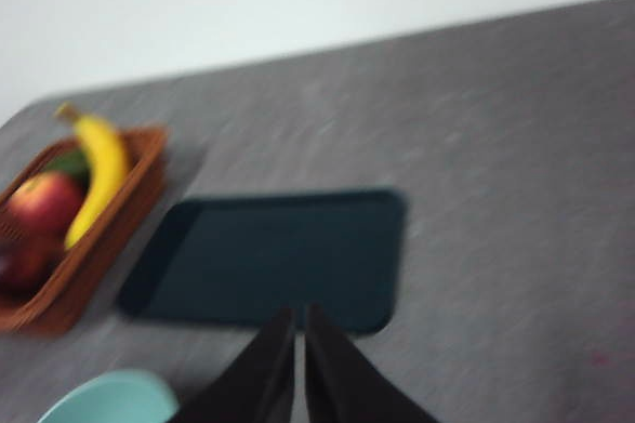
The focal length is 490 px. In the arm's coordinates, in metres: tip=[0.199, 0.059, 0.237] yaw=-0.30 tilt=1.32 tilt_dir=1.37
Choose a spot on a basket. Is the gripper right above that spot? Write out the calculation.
Basket: pixel (37, 317)
Spot straight below the gripper: below the image
Error right in the image ≈ -0.287 m
Error up in the image ≈ 0.194 m
Image right, in the arm's axes = (cos(yaw), sin(yaw)) = (cos(-0.30), sin(-0.30)) = (0.955, -0.296)
Image up, in the arm's axes = (-sin(yaw), cos(yaw)) = (0.296, 0.955)
Move = error right · image right + error up · image up = -0.287 · (0.955, -0.296) + 0.194 · (0.296, 0.955) = (-0.217, 0.270) m
Target = tip + move = (0.199, 0.059) + (-0.217, 0.270) = (-0.018, 0.329) m
Length of the move = √((-0.217)² + 0.270²) = 0.346 m
Lined up (within 0.02 m)? 0.346 ≥ 0.02, so no
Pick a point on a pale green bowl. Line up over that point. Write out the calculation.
Pale green bowl: pixel (111, 412)
Spot straight below the gripper: below the image
Error right in the image ≈ -0.203 m
Error up in the image ≈ 0.109 m
Image right, in the arm's axes = (cos(yaw), sin(yaw)) = (cos(-0.30), sin(-0.30)) = (0.955, -0.296)
Image up, in the arm's axes = (-sin(yaw), cos(yaw)) = (0.296, 0.955)
Move = error right · image right + error up · image up = -0.203 · (0.955, -0.296) + 0.109 · (0.296, 0.955) = (-0.162, 0.164) m
Target = tip + move = (0.199, 0.059) + (-0.162, 0.164) = (0.037, 0.223) m
Length of the move = √((-0.162)² + 0.164²) = 0.231 m
Lined up before moving (within 0.02 m)? 0.231 ≥ 0.02, so no
